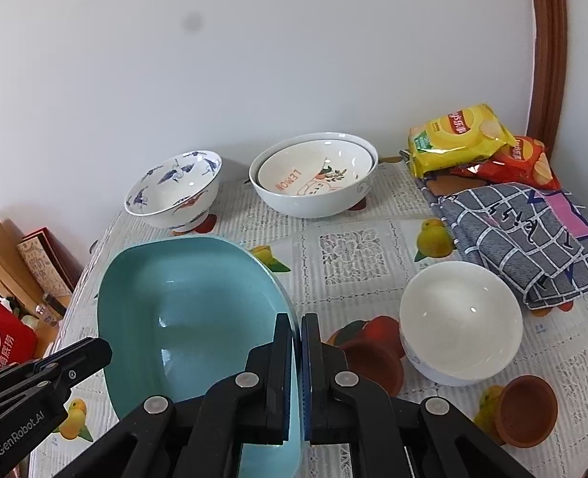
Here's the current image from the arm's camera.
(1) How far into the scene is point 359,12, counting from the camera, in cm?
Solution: About 36.4 centimetres
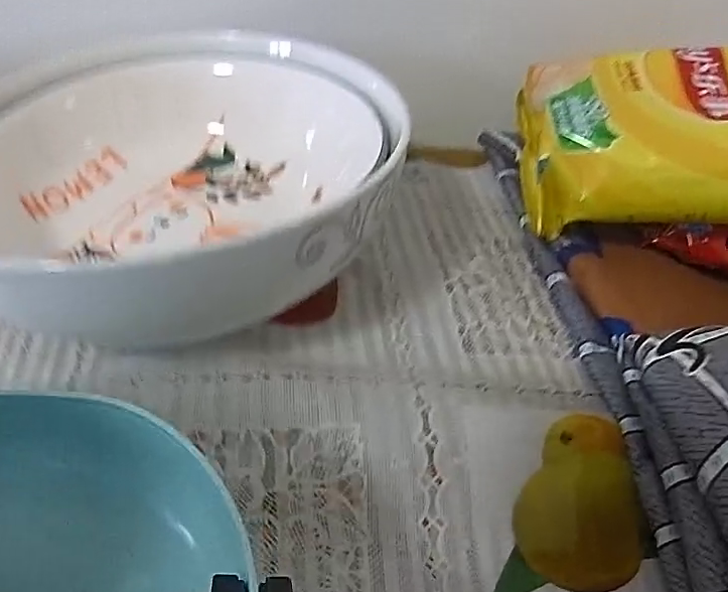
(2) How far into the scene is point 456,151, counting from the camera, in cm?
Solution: About 36.0 centimetres
